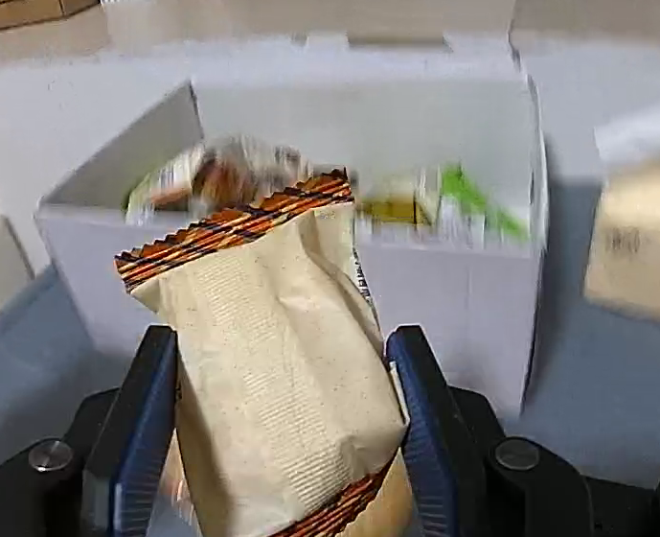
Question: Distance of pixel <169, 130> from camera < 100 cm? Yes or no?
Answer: Yes

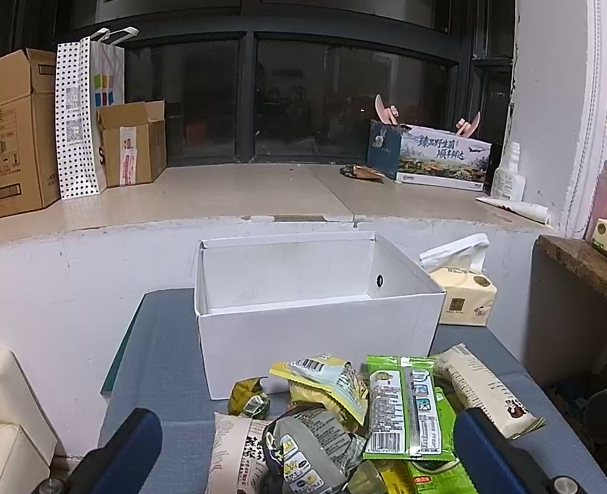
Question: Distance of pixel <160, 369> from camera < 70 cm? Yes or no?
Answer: Yes

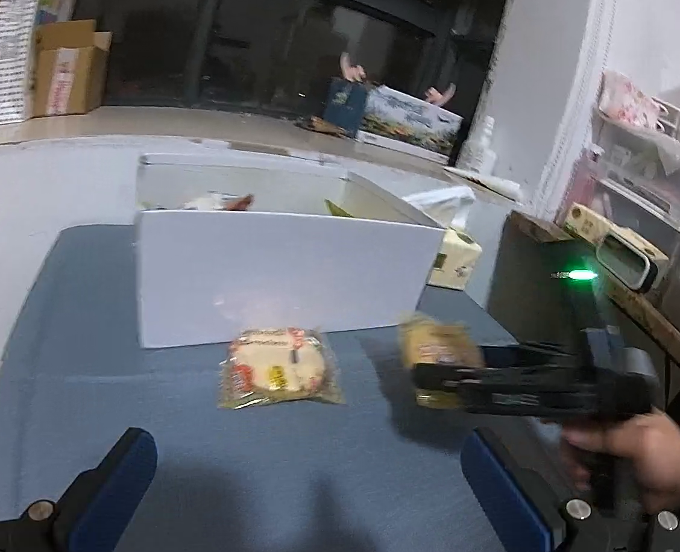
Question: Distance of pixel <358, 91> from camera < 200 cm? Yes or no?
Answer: Yes

